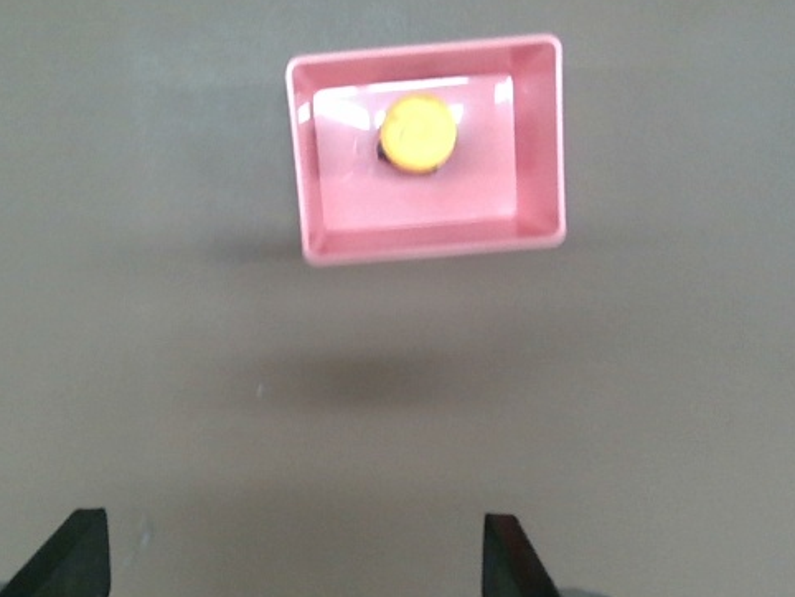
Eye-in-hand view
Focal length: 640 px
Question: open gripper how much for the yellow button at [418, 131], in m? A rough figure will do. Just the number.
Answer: 0.04

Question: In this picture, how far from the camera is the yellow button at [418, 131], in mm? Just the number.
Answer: 327

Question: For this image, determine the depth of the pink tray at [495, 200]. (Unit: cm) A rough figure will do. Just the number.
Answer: 41

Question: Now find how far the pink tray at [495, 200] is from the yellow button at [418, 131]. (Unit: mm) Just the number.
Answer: 108

